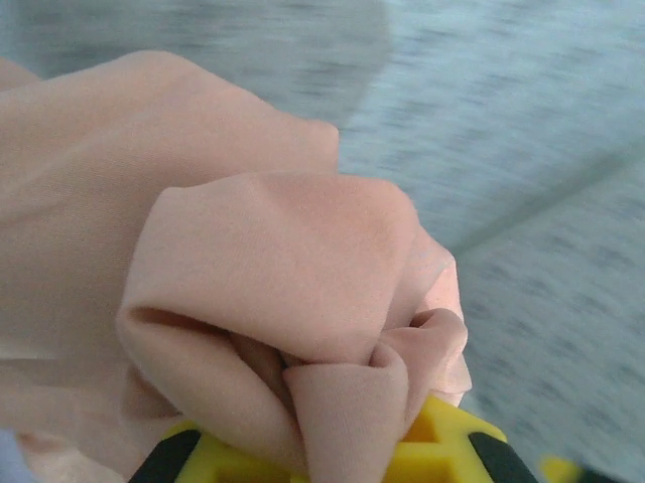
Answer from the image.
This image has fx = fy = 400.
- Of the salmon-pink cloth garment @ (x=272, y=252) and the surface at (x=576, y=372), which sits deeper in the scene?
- The surface at (x=576, y=372) is the farther one.
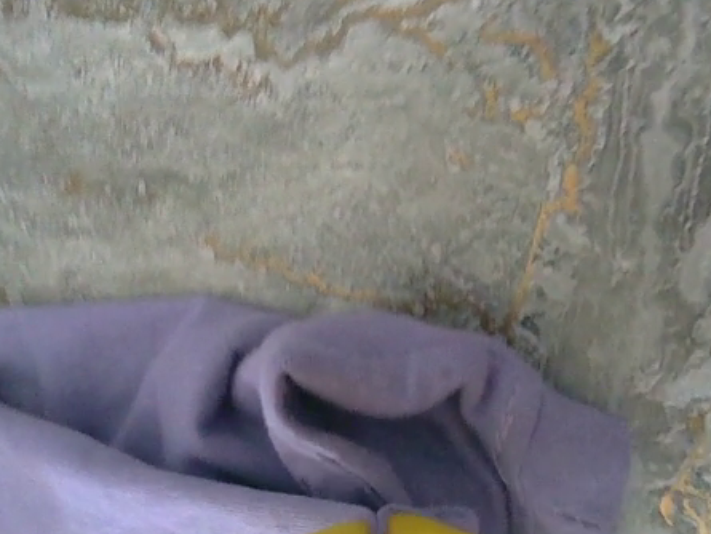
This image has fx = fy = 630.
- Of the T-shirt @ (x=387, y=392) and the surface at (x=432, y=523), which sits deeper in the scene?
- The T-shirt @ (x=387, y=392) is the farther one.
